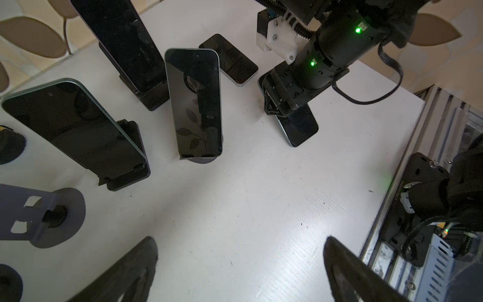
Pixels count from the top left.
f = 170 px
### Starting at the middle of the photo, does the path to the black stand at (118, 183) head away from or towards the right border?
away from

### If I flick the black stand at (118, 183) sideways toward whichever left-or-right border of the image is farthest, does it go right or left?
right

